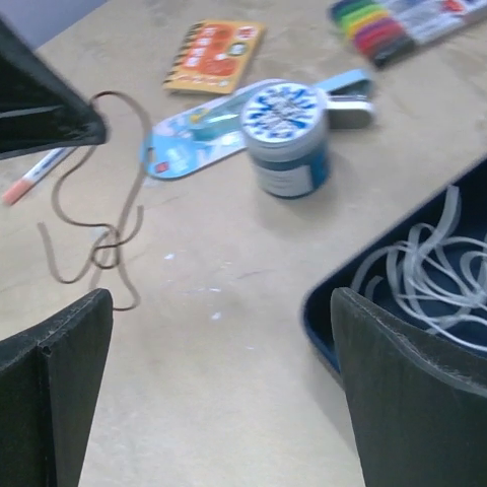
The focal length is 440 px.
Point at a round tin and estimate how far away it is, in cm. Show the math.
Pixel: (284, 121)
Endpoints: (283, 83), (287, 198)
Size in the image = sqrt((287 - 283)^2 + (198 - 83)^2) = 115 px
True size: about 8.9 cm
Distance from the camera = focal length * true size / size in the image = 440 * 8.9 / 115 = 34.1 cm
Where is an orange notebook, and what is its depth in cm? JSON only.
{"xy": [221, 41], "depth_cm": 47.4}
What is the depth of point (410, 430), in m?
0.087
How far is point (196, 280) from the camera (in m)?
0.362
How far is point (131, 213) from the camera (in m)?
0.414
